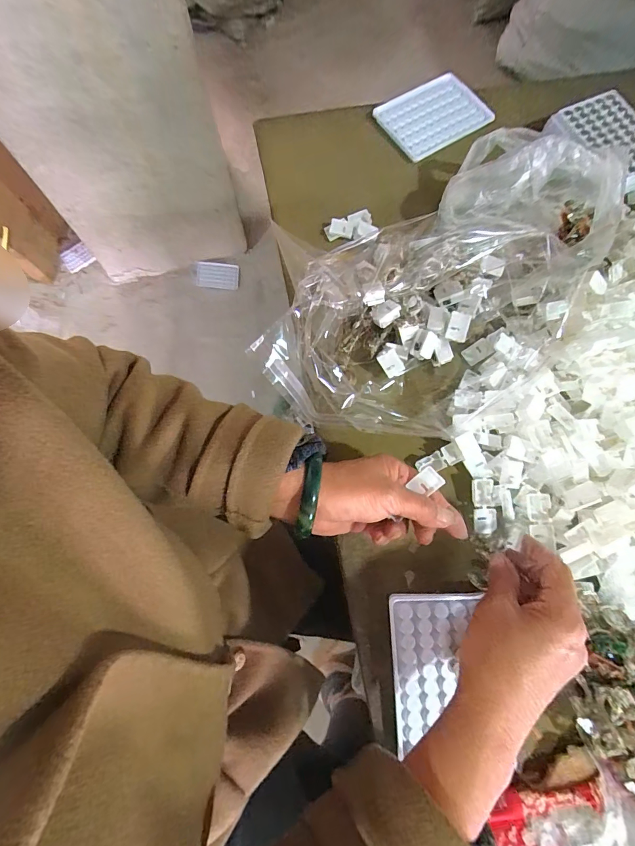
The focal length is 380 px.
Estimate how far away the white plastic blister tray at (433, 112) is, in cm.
48.6
